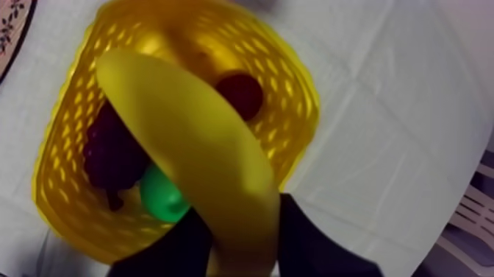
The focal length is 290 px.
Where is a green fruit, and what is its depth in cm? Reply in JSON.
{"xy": [163, 196], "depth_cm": 23.6}
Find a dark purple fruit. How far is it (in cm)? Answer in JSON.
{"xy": [110, 155], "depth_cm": 21.6}
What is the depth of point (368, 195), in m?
0.398
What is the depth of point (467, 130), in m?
0.454
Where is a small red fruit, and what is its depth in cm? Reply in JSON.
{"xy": [240, 93], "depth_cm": 25.5}
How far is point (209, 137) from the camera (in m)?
0.089
